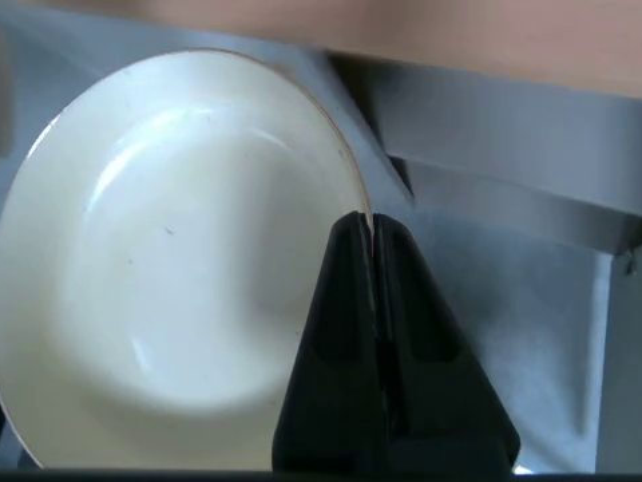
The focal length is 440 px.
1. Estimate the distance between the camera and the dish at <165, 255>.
189 millimetres.
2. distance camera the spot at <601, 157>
533 millimetres.
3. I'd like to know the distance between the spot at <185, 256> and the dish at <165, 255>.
10 millimetres.
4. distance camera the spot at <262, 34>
318 millimetres.
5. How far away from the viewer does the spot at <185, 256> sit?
187 millimetres.
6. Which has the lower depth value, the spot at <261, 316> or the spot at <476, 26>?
The spot at <261, 316>.
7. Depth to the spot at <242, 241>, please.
180 millimetres.
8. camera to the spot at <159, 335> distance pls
188 millimetres.
